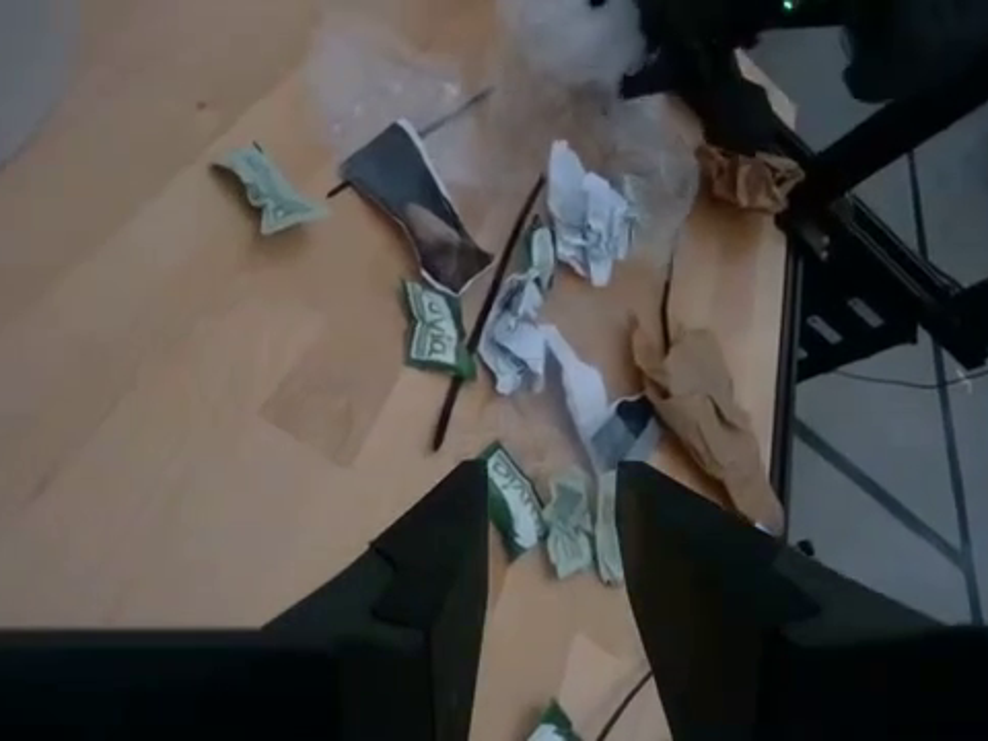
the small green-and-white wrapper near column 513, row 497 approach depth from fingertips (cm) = 17
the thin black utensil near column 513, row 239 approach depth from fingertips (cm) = 30
